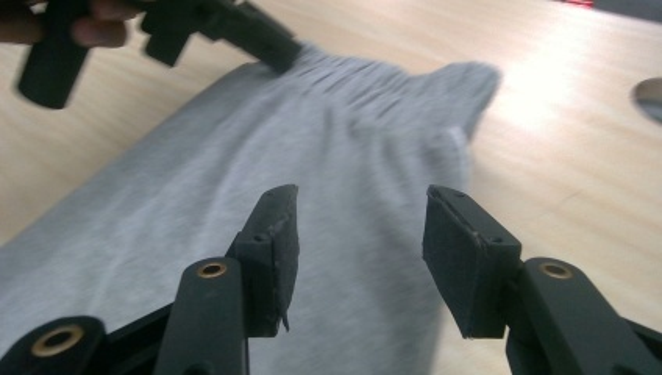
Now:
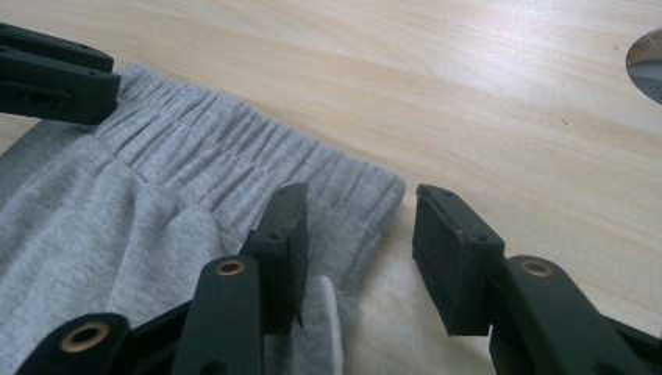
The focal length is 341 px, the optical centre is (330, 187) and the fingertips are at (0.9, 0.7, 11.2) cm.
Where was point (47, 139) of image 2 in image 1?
[247, 78]
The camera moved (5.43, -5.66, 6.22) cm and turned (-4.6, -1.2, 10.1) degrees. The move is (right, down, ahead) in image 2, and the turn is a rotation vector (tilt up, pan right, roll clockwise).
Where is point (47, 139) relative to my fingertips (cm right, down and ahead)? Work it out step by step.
In image 1: (247, 78)
Lens distortion: small
Without the rotation = (247, 78) rotated by (4.6, 1.2, -10.1) degrees = (232, 64)
Shift in x = 232 − 47 = 185 px
Pixels from centre = 232 − 330 = -98 px
Depth = (focal length × move right − pixels from centre × move ahead) ÷ shift = (341 × 5.43 − (-98) × 6.22) ÷ 185 = (1851.63 − (-609.56)) ÷ 185 = 2461.19 ÷ 185 = 13.3 cm
Right of the camera ≈ -11.2 cm
Down from the camera ≈ -1.9 cm
Offset = (right, down, depth) − fingertips = (-11.2, -1.9, 13.3) − (0.9, 0.7, 11.2) = (-12.1, -2.6, 2.1) cm
Between the fingers? no
